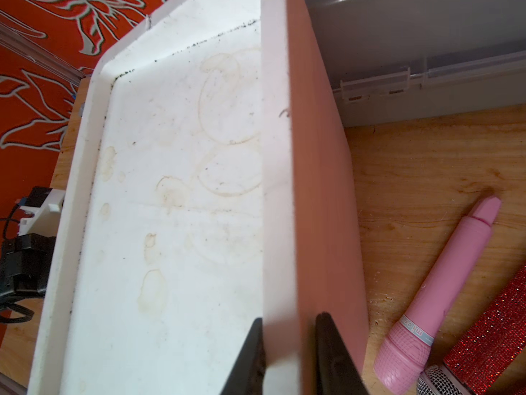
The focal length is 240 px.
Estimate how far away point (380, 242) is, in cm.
33.2
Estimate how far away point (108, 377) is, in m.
0.14
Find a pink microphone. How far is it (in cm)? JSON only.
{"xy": [405, 347], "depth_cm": 26.5}
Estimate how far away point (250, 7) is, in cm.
15.4
